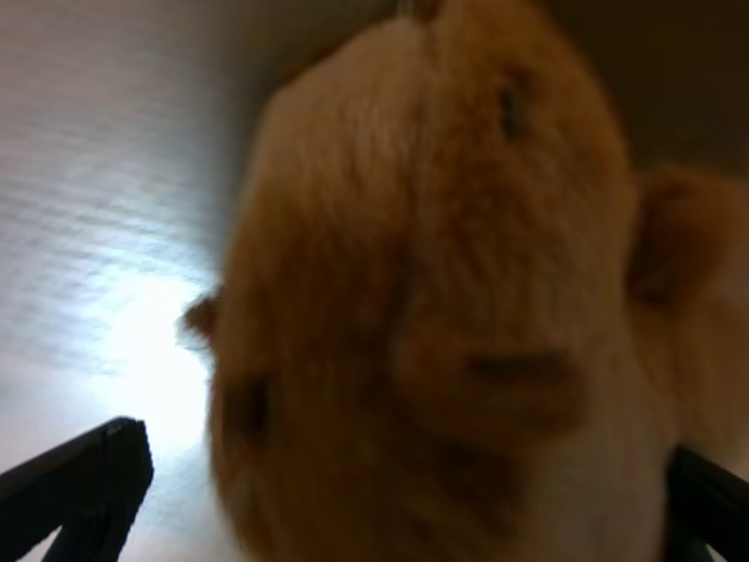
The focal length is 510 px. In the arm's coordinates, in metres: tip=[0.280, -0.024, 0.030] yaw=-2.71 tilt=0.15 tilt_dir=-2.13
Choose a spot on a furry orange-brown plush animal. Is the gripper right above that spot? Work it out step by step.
Furry orange-brown plush animal: at (465, 303)
Going straight down, the gripper lands at: (362, 357)
Offset right in the image ≈ 0.014 m
Offset up in the image ≈ 0.033 m
Image right, in the arm's axes = (cos(yaw), sin(yaw)) = (cos(-2.71), sin(-2.71)) = (-0.908, -0.418)
Image up, in the arm's axes = (-sin(yaw), cos(yaw)) = (0.418, -0.908)
Move = offset right × image right + offset up × image up = 0.014 × (-0.908, -0.418) + 0.033 × (0.418, -0.908) = (0.001, -0.036) m
Goal = tip + move = (0.280, -0.024) + (0.001, -0.036) = (0.281, -0.060) m
Distance to move = √(0.001² + (-0.036)²) = 0.036 m
Lined up (within 0.02 m)? 0.036 ≥ 0.02, so no
